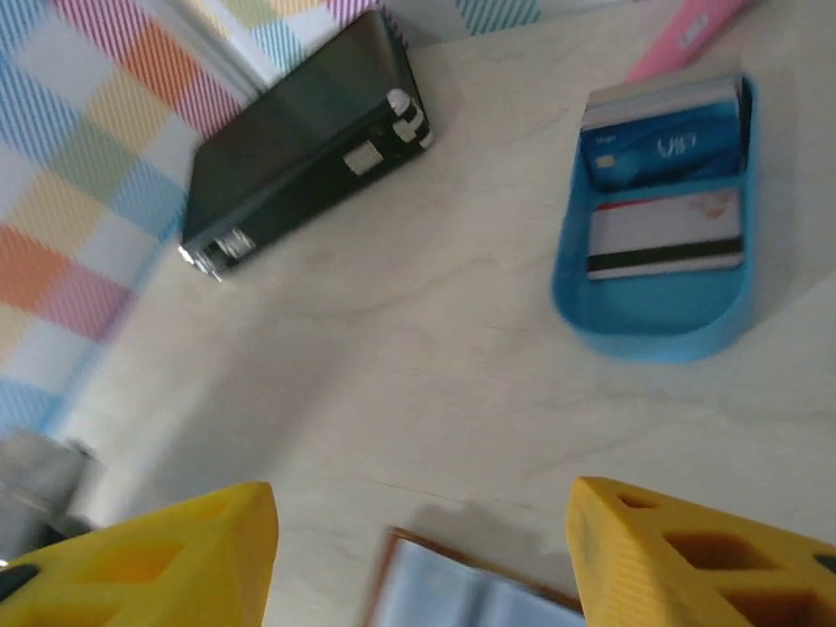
> How far does the arm still need to advance before the fingertips are even with the pink tube in centimeters? Leave out the unit.
34.2
> Should the end effector go left or right so it's aligned with the pink tube?
right
